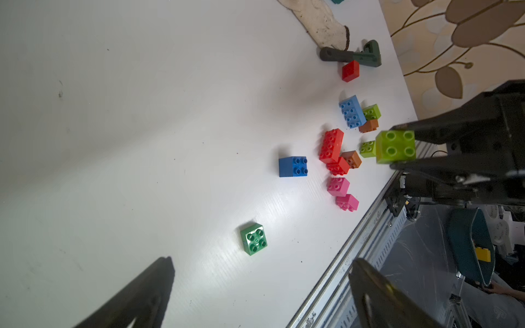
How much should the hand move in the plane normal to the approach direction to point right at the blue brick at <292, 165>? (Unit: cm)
Move the gripper 5.1 cm right and 5.0 cm down.
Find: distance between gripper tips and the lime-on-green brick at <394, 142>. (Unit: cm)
About 20.2 cm.
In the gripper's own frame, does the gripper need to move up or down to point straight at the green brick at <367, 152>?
Move down.
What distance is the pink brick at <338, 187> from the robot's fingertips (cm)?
30.8 cm from the fingertips.
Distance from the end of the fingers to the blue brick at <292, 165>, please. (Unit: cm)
Around 21.3 cm, I'd say.
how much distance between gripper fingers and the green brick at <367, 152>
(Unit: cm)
I estimate 42.9 cm.
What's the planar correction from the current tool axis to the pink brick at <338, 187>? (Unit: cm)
In the gripper frame, pointing the fingers straight at the pink brick at <338, 187> calls for a shift of 15.2 cm right and 11.6 cm down.
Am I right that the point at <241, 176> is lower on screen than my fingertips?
No.
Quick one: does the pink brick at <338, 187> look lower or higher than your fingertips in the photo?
In the photo, the pink brick at <338, 187> appears higher than the fingertips.
